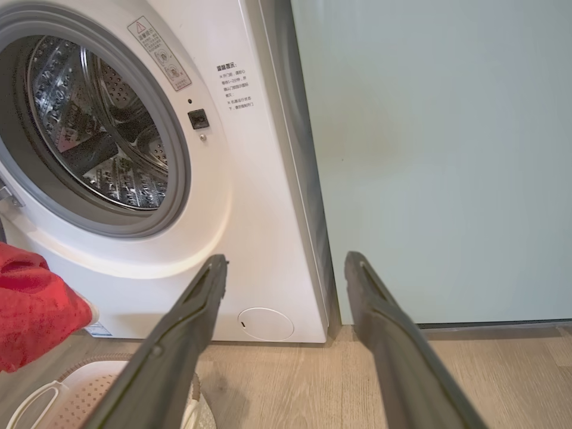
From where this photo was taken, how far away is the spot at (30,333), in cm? approx. 23.0 cm
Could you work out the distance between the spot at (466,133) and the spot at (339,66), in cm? approx. 15.9 cm
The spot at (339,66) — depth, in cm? approx. 29.7 cm
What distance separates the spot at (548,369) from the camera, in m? approx. 0.481 m
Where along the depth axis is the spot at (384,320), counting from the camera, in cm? approx. 7.4 cm
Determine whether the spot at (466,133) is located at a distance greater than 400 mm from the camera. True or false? false
